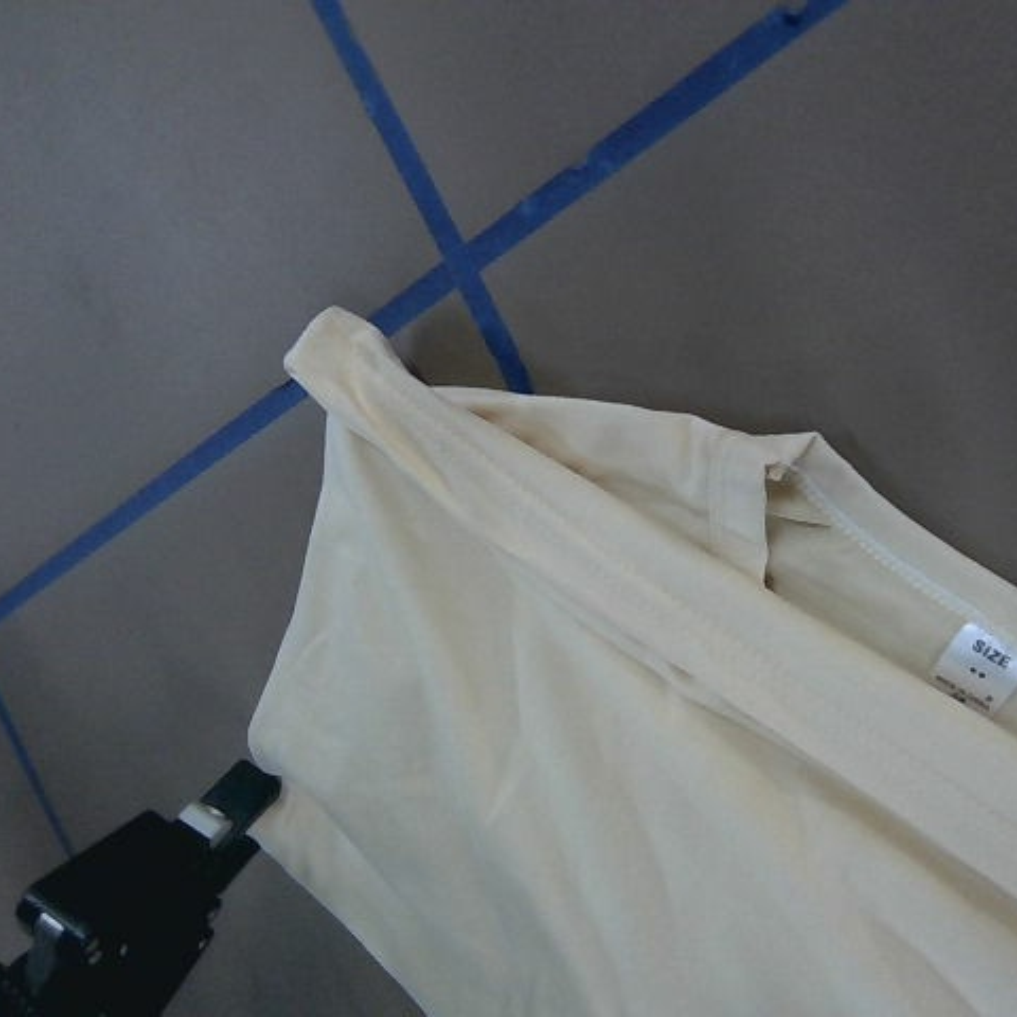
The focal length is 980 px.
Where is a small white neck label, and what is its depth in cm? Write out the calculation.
Pixel: (982, 668)
Endpoints: (946, 649), (1012, 692)
Size in pixels = sqrt((1012 - 946)^2 + (692 - 649)^2) = 79 px
True size: about 2.1 cm
Depth = focal length * true size / size in pixels = 980 * 2.1 / 79 = 26.1 cm
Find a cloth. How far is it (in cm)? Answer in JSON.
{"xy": [613, 742], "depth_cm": 32.4}
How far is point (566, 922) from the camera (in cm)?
35.0
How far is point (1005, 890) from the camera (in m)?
0.28
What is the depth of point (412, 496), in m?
0.34
